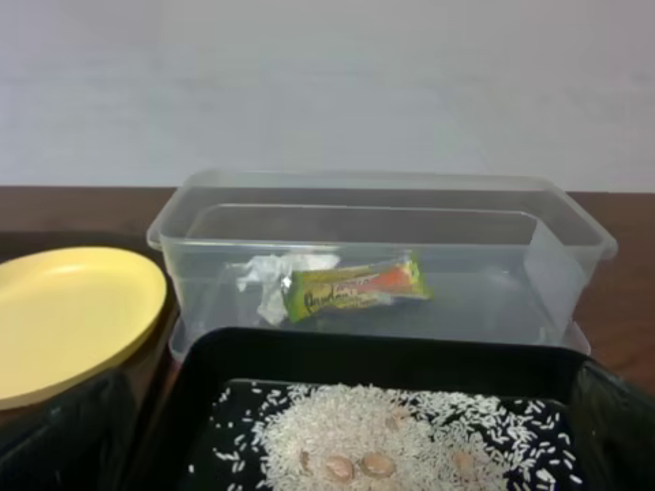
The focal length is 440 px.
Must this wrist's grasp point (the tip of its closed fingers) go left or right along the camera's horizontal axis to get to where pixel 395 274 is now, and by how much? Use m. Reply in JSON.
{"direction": "right", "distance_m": 0.044}

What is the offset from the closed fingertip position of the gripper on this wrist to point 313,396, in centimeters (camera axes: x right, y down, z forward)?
(-1.3, 6.9, 21.0)

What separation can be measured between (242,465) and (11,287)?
287mm

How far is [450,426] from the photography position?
284 mm

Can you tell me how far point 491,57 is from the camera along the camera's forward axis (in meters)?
0.53

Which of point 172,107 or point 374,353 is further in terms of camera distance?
point 172,107

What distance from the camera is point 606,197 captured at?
60.7cm

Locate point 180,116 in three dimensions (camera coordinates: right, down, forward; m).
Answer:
(-0.187, -0.165, 0.570)

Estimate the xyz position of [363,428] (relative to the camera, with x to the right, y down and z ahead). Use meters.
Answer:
(0.023, 0.117, 0.281)

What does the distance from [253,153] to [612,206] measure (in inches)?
19.23

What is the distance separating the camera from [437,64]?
1.739 ft

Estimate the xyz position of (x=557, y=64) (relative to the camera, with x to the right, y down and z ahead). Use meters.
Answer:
(0.281, -0.221, 0.527)

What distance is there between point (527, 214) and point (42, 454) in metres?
0.40

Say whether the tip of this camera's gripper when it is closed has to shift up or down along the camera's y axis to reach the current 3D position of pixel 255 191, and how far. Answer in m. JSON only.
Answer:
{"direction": "up", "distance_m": 0.082}

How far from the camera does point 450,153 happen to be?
591 millimetres

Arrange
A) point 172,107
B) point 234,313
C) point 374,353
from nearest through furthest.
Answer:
1. point 374,353
2. point 234,313
3. point 172,107

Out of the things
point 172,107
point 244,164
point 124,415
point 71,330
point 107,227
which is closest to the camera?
point 124,415

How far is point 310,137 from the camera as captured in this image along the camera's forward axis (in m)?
0.58

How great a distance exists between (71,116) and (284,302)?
0.44 meters

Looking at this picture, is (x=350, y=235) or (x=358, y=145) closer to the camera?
(x=350, y=235)

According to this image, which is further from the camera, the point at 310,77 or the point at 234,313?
the point at 310,77

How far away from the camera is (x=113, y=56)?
53.3 centimetres

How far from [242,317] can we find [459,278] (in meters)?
0.16

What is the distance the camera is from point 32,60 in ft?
1.76

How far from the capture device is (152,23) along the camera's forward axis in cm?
51.3

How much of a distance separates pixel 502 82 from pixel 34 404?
0.57 metres

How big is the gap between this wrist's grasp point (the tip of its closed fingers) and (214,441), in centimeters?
21.4
